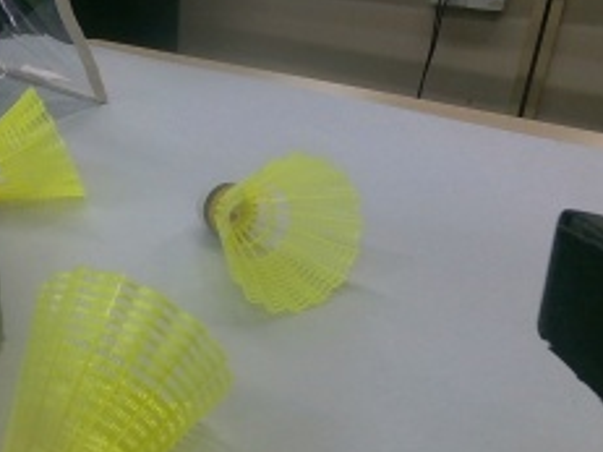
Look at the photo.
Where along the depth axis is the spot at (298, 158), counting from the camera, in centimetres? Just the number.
23.1
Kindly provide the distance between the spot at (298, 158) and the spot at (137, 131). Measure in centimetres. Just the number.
20.6
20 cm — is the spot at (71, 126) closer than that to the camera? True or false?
false
